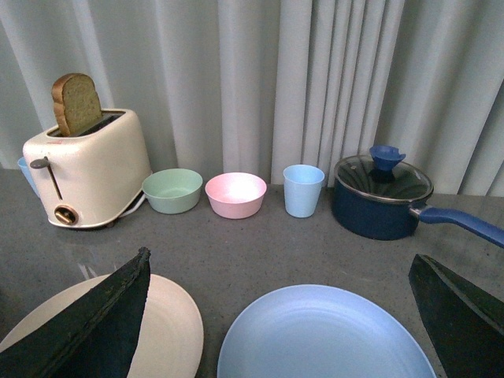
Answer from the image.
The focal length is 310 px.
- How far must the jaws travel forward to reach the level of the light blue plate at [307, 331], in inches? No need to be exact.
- Approximately 7 inches.
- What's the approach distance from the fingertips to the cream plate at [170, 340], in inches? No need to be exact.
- Roughly 6 inches.
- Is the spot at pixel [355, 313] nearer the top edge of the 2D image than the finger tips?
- No.
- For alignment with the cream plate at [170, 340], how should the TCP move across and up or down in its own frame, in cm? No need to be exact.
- Move 11 centimetres left and 27 centimetres down.
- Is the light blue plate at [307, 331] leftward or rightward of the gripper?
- Right, no doubt.
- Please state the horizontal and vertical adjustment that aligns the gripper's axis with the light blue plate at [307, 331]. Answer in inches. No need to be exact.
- Go 2 inches right and 11 inches down.
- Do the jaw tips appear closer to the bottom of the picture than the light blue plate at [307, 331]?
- No.
